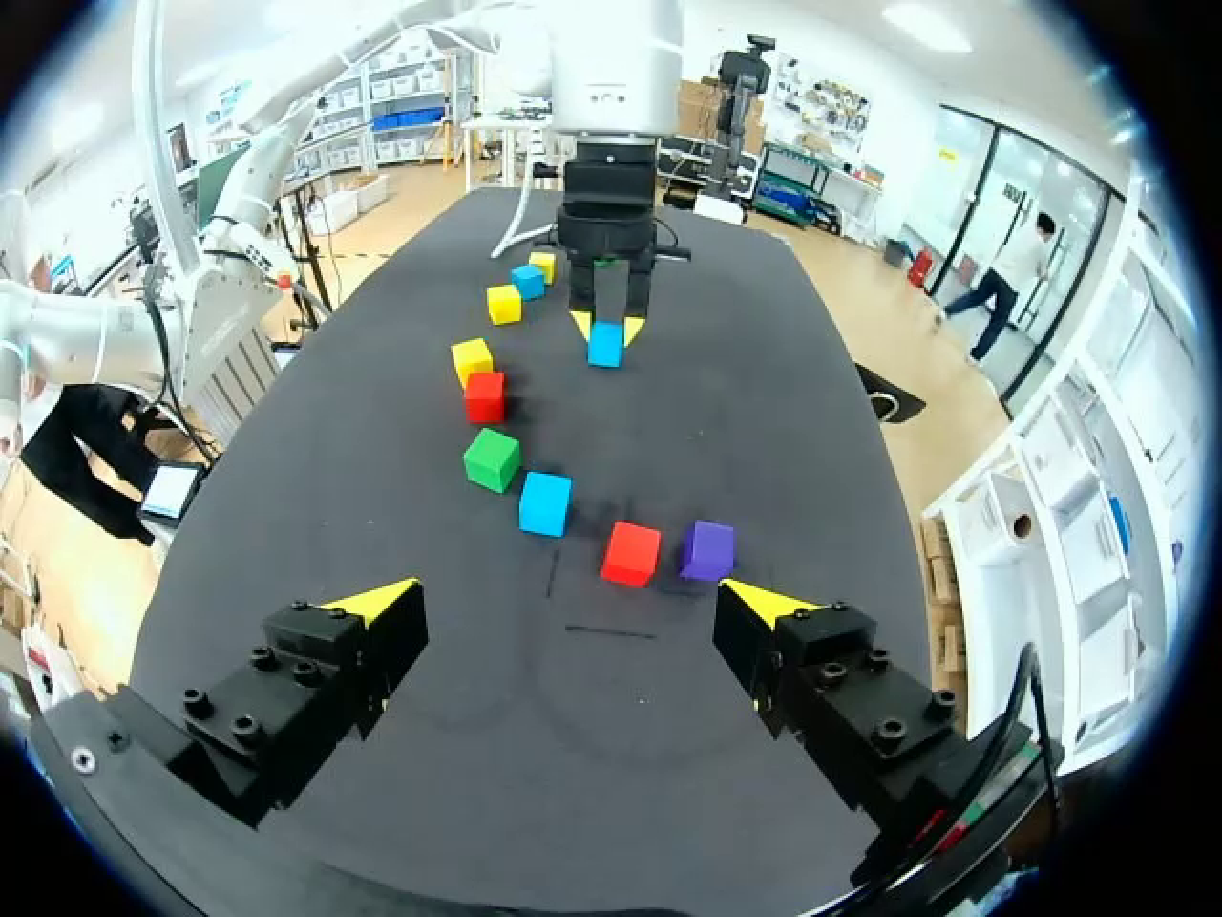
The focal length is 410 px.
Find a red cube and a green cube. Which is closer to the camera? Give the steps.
Red cube: at (634, 549), depth ≈ 24.0 cm
Green cube: at (493, 457), depth ≈ 27.3 cm
Compare the depths: 24.0 < 27.3
Closer to the camera: red cube
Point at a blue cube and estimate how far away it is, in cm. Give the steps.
Location: (545, 495)
Edges: (539, 534), (550, 474)
Apparent span = sqrt((550 - 539)^2 + (534 - 474)^2) = 61 px
True span ≈ 4.1 cm
Depth = focal length * true span / apparent span = 410 * 4.1 / 61 = 27.6 cm
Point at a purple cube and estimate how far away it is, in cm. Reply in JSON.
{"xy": [711, 543], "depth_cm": 24.6}
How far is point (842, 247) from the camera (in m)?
2.877
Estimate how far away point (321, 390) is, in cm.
34.0
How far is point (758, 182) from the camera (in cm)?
280.4
